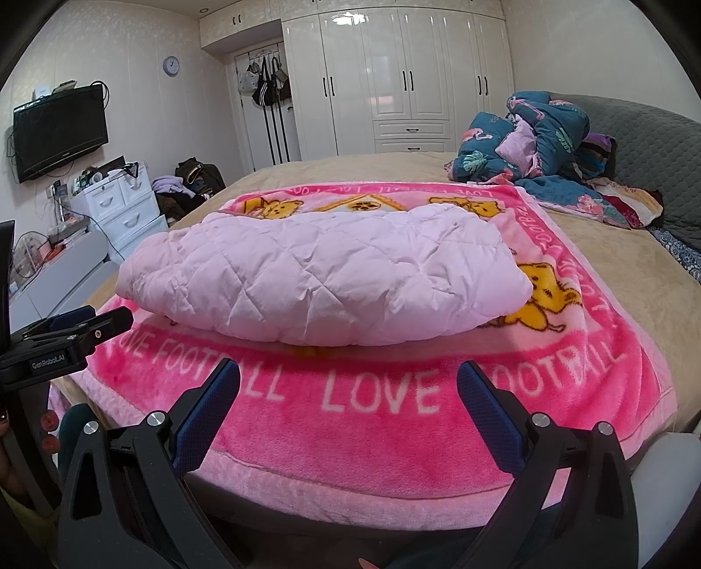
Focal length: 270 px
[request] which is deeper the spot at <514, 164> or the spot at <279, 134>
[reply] The spot at <279, 134>
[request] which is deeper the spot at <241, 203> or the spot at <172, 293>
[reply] The spot at <241, 203>
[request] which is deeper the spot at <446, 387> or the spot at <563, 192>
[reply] The spot at <563, 192>
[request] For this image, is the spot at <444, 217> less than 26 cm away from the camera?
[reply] No
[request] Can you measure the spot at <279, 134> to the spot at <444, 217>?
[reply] 344.8 cm
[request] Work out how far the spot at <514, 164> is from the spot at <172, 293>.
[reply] 115.8 cm
